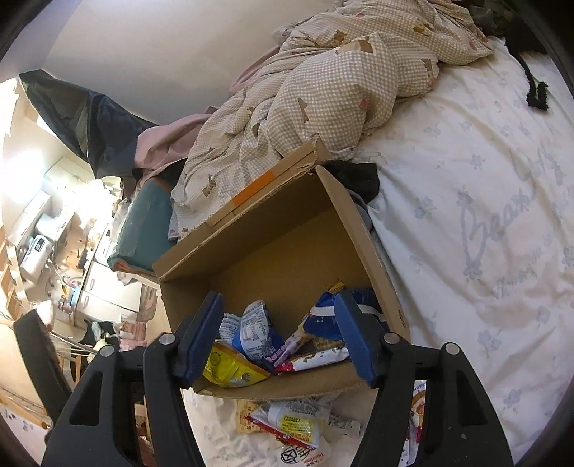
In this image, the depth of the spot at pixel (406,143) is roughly 286 mm.
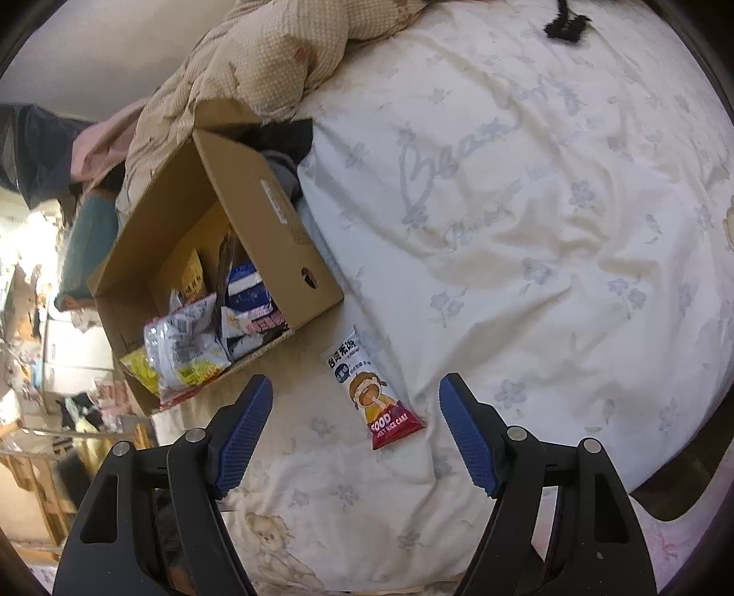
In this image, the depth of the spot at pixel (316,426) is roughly 245 mm.
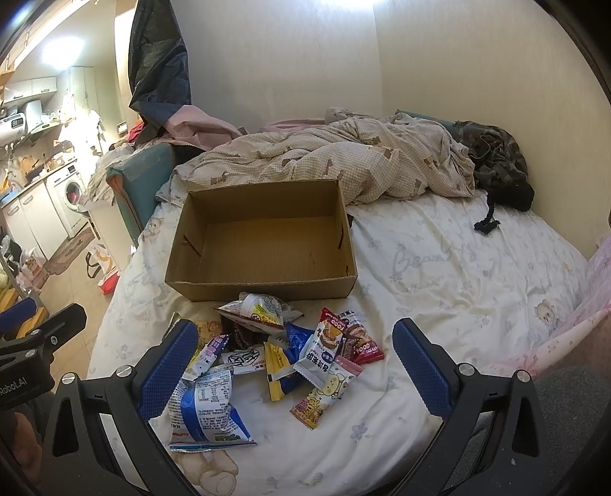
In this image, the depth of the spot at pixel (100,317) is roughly 913 mm.
